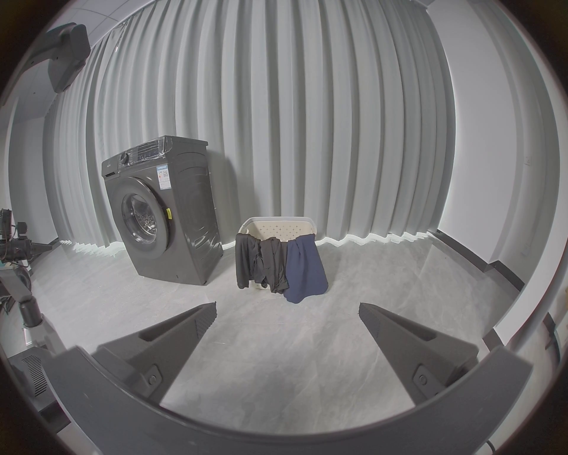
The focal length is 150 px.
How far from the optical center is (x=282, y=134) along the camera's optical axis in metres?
0.997

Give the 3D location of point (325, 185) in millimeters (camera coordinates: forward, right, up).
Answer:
(1122, 310, 311)

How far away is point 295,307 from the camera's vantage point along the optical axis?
2.390 feet

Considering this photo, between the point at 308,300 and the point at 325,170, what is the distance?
875 mm

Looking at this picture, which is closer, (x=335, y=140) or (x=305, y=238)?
(x=305, y=238)

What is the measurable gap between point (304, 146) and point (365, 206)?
2.229ft

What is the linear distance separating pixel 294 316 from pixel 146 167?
39.48 inches

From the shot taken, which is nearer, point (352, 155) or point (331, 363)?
point (331, 363)

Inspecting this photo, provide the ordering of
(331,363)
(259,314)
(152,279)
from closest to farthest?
(331,363) → (259,314) → (152,279)

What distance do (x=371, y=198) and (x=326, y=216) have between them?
0.399 meters

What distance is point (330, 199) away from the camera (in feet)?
3.933

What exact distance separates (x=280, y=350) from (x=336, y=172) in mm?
1158

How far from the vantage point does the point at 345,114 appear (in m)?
0.907

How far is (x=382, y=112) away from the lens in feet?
2.873

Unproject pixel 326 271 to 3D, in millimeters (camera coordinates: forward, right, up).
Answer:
(971, 276, -290)

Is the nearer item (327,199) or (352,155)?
(352,155)

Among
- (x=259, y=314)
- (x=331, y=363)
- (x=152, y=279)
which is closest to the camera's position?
(x=331, y=363)

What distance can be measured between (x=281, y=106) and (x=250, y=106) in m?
0.227

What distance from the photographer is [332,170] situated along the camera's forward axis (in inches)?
43.72

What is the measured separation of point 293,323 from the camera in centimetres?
64.2

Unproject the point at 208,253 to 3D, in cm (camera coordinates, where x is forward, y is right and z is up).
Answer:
(93.2, -49.1, -16.8)

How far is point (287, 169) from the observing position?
108.0cm

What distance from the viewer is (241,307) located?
724mm
